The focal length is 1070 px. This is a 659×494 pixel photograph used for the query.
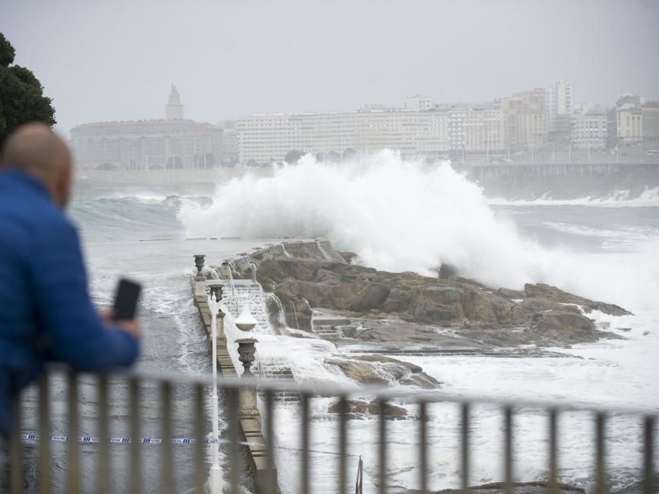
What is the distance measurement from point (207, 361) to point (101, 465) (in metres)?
15.5

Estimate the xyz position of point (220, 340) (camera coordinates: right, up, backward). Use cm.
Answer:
(-202, -174, -1992)

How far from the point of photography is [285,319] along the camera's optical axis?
93.8ft

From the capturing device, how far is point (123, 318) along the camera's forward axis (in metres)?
3.07

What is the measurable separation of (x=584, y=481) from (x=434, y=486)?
3578 millimetres

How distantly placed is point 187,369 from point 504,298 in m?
18.6

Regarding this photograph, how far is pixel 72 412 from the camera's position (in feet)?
12.8

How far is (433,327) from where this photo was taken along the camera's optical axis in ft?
100

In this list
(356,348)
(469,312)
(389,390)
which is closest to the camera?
(389,390)

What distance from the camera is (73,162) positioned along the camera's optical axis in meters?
2.98

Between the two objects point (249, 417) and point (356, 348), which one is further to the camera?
point (356, 348)

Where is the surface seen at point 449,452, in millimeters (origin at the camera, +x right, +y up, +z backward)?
(1100, -1887, -9876)

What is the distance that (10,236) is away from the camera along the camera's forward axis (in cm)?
273

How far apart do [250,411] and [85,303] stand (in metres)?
10.5

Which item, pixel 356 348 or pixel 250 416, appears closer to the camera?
pixel 250 416

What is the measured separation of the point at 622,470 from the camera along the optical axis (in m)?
12.7

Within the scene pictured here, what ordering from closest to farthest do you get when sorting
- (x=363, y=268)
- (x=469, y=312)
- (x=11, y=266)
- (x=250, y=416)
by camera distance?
(x=11, y=266) → (x=250, y=416) → (x=469, y=312) → (x=363, y=268)

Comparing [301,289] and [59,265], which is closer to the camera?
[59,265]

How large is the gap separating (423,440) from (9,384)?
158cm

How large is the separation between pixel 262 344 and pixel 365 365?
320cm

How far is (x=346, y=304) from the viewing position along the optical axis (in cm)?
3249

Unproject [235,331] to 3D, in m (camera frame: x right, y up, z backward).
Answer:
(-2.11, -1.88, -23.93)

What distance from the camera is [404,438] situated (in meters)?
7.87
